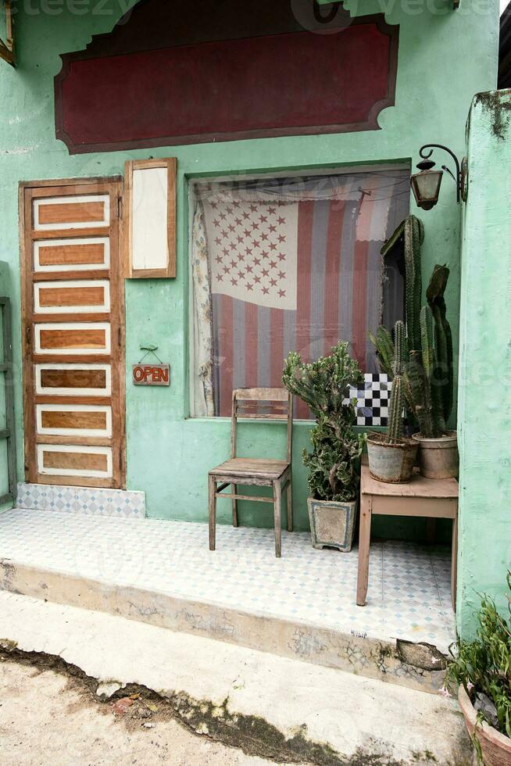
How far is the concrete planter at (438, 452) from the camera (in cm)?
311.7
